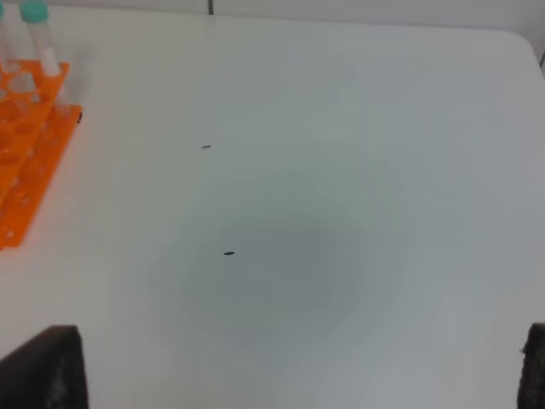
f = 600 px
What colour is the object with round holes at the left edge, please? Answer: It is orange.
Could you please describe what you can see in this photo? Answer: The photo looks down on a pale, mostly empty surface with two small dark marks on it. At the left edge there is a holder with round holes and some clear tubes with caps. Dark shapes, probably parts of the gripper, show in the lower corners.
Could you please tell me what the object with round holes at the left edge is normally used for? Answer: It is normally used to hold tubes upright.
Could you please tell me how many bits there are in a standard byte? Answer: There are eight bits in a standard byte.
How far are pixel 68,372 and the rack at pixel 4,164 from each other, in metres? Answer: 0.404
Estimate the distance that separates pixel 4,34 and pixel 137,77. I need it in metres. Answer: 0.145
